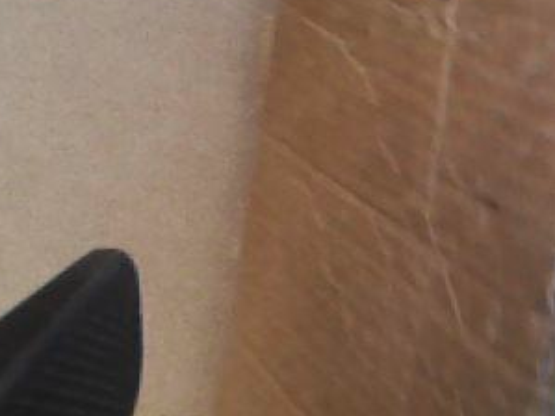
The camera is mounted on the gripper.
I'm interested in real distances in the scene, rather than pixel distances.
[request] Tell me how far it is between pixel column 112, row 49 and pixel column 240, row 99. A rough figure will do. Say it as you would aloud.
[reply] four centimetres
[request] Tell me how far it is between pixel column 190, row 21 and pixel column 47, row 134. A rough figure will do. Say it as you would aloud.
[reply] five centimetres
[request] Tell me how far it is between pixel column 13, row 69 and pixel column 229, row 210. A rough figure will do. Say it as you would aloud.
[reply] seven centimetres
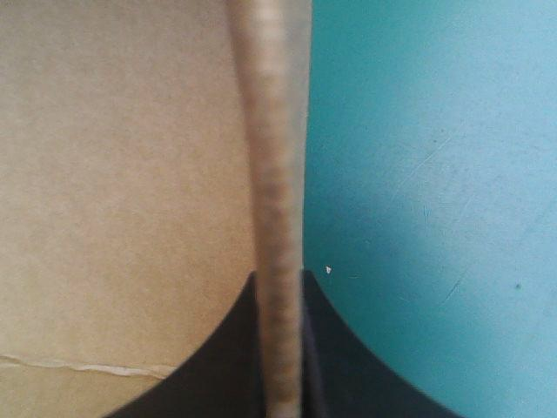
[request] Tell me how far it is between pixel column 336, row 380 and the teal-green cover at column 426, row 174. A rough figure will do. Say it as you would aloud.
[reply] twenty-eight centimetres
[request] Tell me how far it is between pixel column 398, row 86 and pixel column 476, row 210. A rough figure will do. Say it as you would aloud.
[reply] twelve centimetres
[request] Tell me how far it is between pixel column 204, row 401 and pixel column 506, row 64. A rough figure will do. Say it as you would aloud.
[reply] thirty-four centimetres
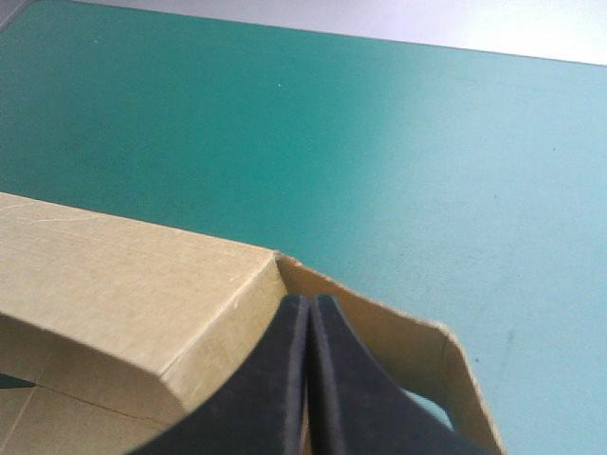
[request] Tell me how far it is between the open counter at column 332, row 133 and pixel column 203, row 133. A rough figure will do. Say it as you would aloud.
[reply] seventeen centimetres
[request] Tell me how far it is between pixel column 357, row 440 and pixel column 321, row 65. A rough figure will do. Say it as you would aloud.
[reply] sixty-one centimetres
[request] Tell me how far it is between pixel column 243, row 17 and pixel column 204, row 414. A rough figure will do. Say it as you would aloud.
[reply] seventy-three centimetres
